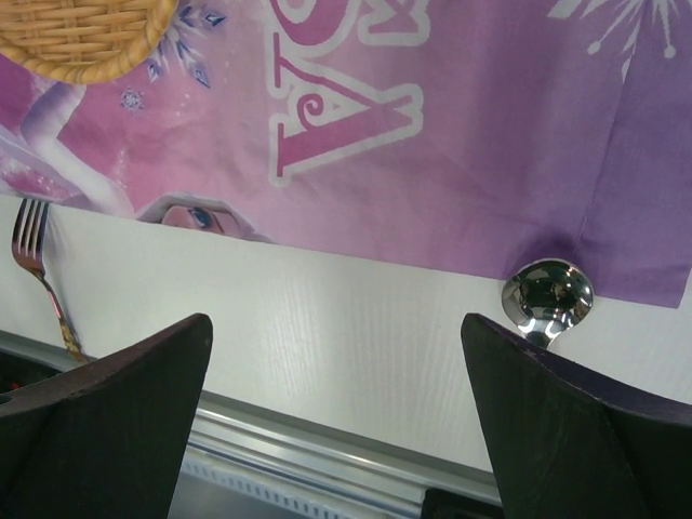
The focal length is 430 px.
The side of the image the woven plate at pixel (68, 40) must move toward to reach the spoon at pixel (548, 296) is the right.
Toward the spoon at pixel (548, 296), the woven plate at pixel (68, 40) must move in the image in this vertical direction: down.
